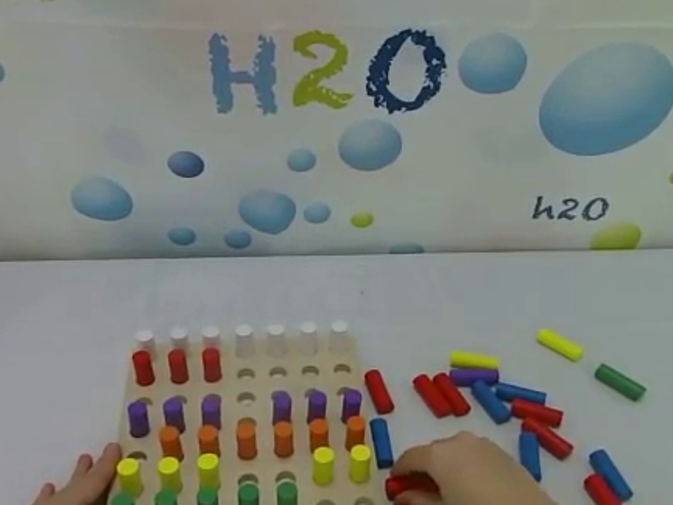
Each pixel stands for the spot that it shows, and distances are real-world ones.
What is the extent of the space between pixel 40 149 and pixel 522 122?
0.438 metres

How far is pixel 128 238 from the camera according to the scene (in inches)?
29.64

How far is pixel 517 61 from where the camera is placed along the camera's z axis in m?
0.629

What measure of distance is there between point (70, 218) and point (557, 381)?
1.574 feet

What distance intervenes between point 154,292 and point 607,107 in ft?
1.502

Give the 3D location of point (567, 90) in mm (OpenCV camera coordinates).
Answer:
(206, -160, 659)

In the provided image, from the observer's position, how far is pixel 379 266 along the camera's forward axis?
0.764 m

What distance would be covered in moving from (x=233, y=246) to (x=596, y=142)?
374 millimetres

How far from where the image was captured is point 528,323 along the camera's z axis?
0.687m

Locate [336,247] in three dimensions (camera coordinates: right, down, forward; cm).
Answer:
(0.0, -0.6, 78.1)

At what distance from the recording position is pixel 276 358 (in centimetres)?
62.4

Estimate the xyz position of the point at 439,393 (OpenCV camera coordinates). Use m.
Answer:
(0.084, 0.128, 0.617)

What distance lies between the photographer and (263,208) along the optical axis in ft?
2.413

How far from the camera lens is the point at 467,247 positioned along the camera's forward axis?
0.794 meters

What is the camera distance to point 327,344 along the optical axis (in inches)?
24.98

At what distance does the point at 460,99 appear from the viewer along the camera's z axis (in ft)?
2.161
